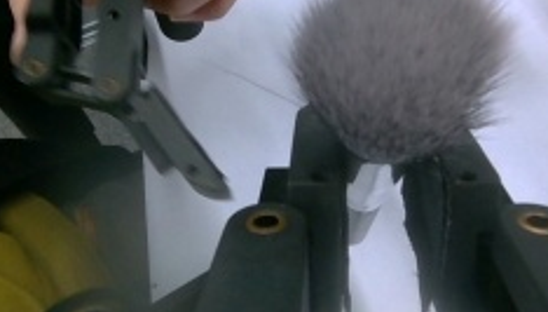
1. how far away is the spot at (277,59) from the camera in this shot
30.7 centimetres.
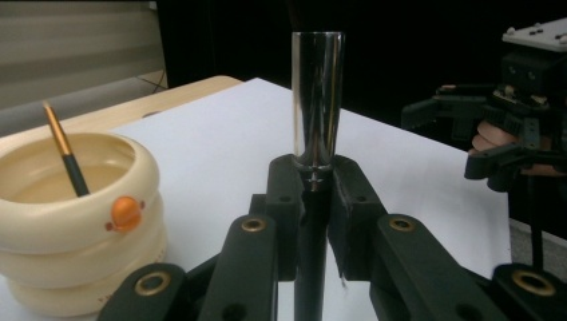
2. how far away is the cup at pixel (66,221) from the camera in this shot
15.5 centimetres.
